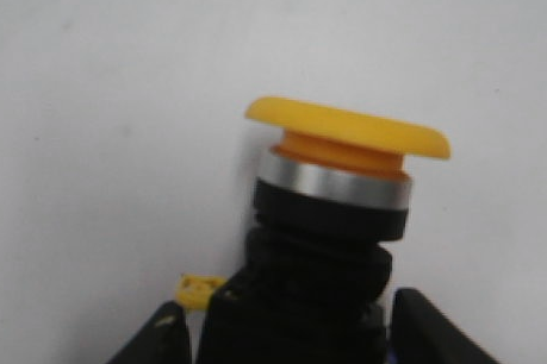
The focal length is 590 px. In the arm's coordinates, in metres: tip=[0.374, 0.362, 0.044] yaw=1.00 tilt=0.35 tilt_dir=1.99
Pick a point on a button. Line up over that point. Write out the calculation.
Button: pixel (325, 231)
Going straight down, the gripper lands at: (300, 342)
Gap right in the image ≈ 0.003 m
Gap up in the image ≈ 0.023 m
Image right, in the arm's axes = (cos(yaw), sin(yaw)) = (cos(1.00), sin(1.00)) = (0.540, 0.841)
Image up, in the arm's axes = (-sin(yaw), cos(yaw)) = (-0.841, 0.540)
Move = gap right · image right + gap up · image up = 0.003 · (0.540, 0.841) + 0.023 · (-0.841, 0.540) = (-0.018, 0.015) m
New position = tip + move = (0.374, 0.362) + (-0.018, 0.015) = (0.356, 0.377) m
Distance to move = √((-0.018)² + 0.015²) = 0.023 m
Lined up already (within 0.02 m)? 0.023 ≥ 0.02, so no
